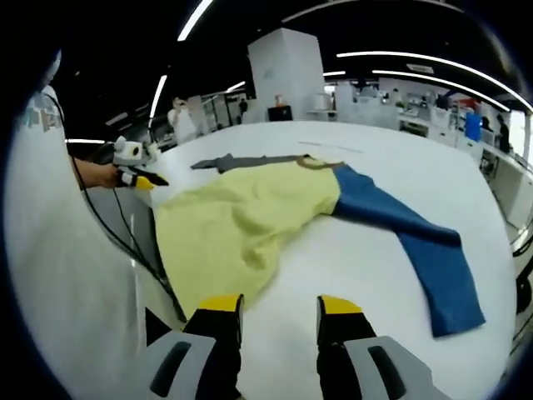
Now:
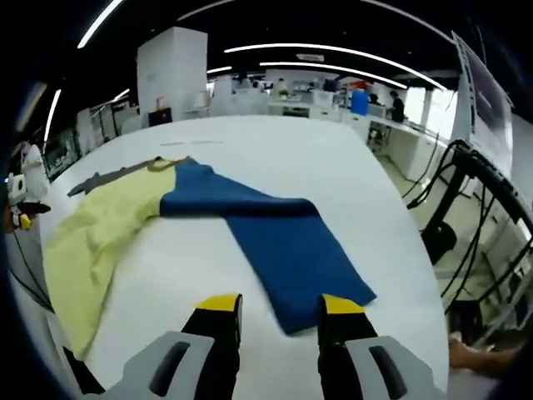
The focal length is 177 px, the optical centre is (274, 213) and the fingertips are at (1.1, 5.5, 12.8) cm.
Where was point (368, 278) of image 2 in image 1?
[482, 307]
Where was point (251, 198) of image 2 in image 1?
[416, 220]
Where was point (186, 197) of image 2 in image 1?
[358, 204]
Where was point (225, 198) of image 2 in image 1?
[395, 214]
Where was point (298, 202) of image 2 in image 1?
[451, 232]
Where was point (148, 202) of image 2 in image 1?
[324, 199]
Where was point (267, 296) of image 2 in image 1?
[428, 308]
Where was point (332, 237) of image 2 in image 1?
[468, 269]
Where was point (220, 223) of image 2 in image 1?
[392, 237]
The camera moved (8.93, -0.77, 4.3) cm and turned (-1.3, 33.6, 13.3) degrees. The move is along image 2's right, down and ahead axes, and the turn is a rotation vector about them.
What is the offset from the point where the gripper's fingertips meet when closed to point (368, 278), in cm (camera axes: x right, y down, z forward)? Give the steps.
In image 1: (482, 307)
Lens distortion: too large to triangulate
Depth by eye ≈ 14.6 cm
Right of the camera ≈ 9.1 cm
Down from the camera ≈ 6.3 cm
Offset = (right, down, depth) − fingertips = (9.1, 6.3, 14.6) − (1.1, 5.5, 12.8) = (8.0, 0.8, 1.8) cm
Between the fingers? no
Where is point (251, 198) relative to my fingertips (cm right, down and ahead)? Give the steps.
In image 1: (416, 220)
Lens distortion: too large to triangulate
Depth by eye ≈ 22.4 cm
Right of the camera = (x − centre x) × depth / focal length = (251 − 274) × 22.4 / 177 = -2.9 cm
Down from the camera = (y − centre y) × depth / focal length = (198 − 213) × 22.4 / 177 = -1.9 cm
Offset = (right, down, depth) − fingertips = (-2.9, -1.9, 22.4) − (1.1, 5.5, 12.8) = (-4.0, -7.4, 9.6) cm
Between the fingers? no
